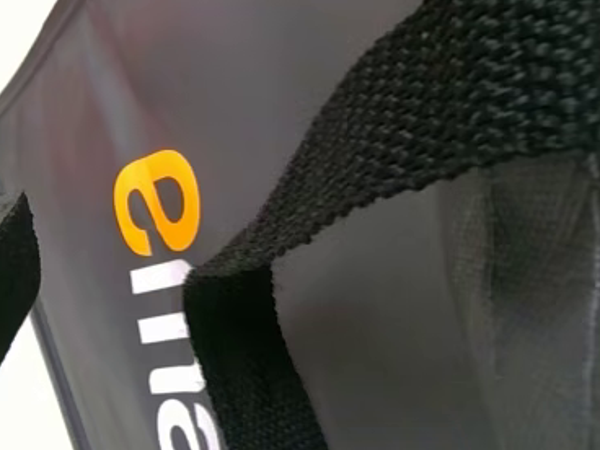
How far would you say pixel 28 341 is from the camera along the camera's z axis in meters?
0.398

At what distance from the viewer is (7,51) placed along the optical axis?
0.415 m

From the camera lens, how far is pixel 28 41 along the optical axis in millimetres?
420

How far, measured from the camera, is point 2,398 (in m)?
0.389

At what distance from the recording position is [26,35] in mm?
420

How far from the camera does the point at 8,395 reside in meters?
0.391

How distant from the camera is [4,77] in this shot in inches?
16.25

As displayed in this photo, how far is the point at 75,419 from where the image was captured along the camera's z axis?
0.397 metres
